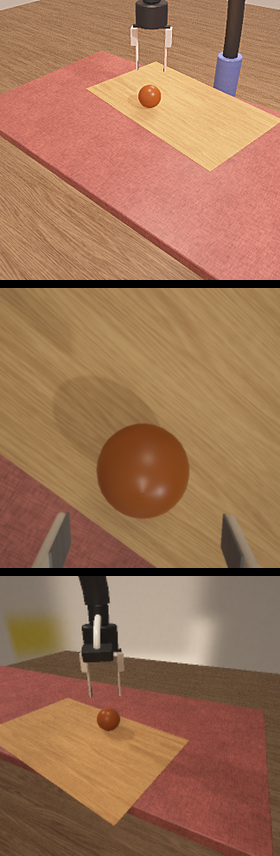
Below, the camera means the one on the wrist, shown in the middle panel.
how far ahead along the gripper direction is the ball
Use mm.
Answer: 47
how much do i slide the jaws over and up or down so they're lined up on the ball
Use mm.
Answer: left 1, up 6
